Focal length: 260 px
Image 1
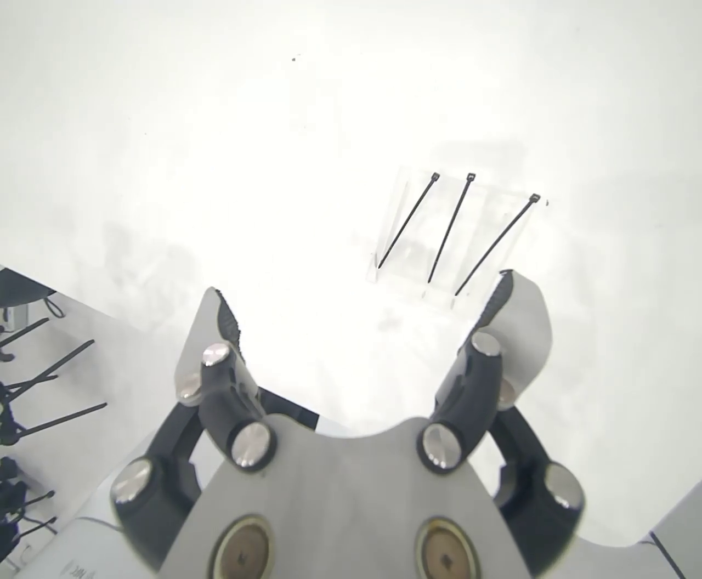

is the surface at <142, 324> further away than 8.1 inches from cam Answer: Yes.
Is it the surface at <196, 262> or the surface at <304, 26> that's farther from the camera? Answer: The surface at <196, 262>.
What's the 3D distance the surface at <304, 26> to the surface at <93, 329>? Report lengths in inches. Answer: Around 91.9 inches.
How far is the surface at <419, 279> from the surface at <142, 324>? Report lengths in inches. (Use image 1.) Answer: Around 15.9 inches.
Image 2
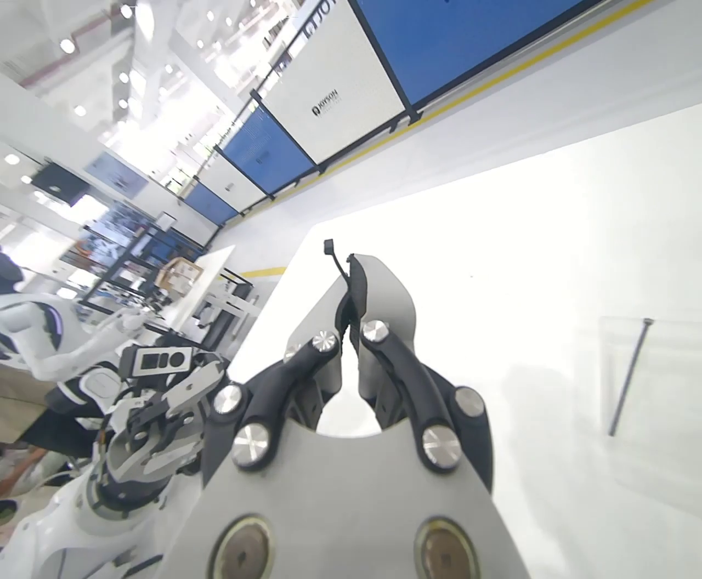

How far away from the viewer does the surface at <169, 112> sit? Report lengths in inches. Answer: Around 175.5 inches.
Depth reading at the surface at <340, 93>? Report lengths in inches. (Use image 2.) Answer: Around 90.9 inches.
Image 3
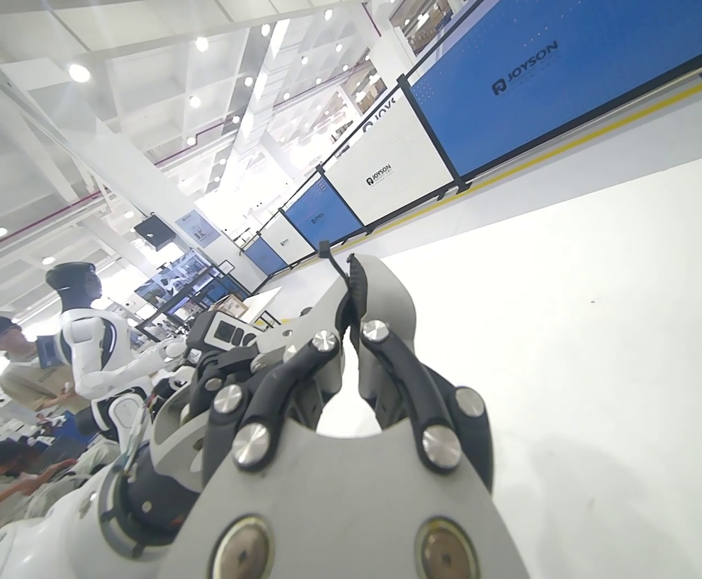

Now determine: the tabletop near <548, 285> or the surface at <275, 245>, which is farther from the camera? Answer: The surface at <275, 245>.
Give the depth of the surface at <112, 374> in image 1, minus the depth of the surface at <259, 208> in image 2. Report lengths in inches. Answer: -87.7 inches.
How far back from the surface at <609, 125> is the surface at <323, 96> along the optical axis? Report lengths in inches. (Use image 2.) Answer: Around 51.4 inches.
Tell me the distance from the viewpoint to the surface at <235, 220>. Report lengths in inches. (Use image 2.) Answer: Around 180.7 inches.
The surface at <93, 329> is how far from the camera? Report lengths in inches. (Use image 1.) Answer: Around 65.2 inches.
